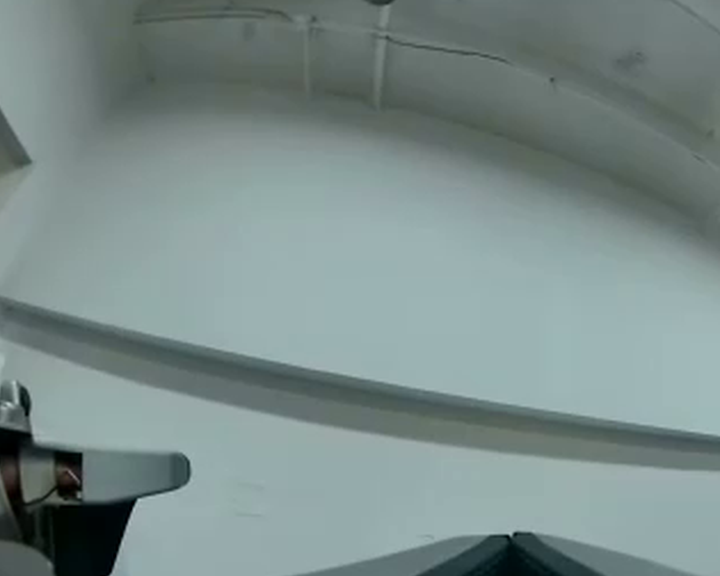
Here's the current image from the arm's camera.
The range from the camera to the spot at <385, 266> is 1.44 m.
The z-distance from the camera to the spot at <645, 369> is 1.10 m.
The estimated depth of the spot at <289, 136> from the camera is 1.95 m.
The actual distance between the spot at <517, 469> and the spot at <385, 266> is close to 0.96 m.
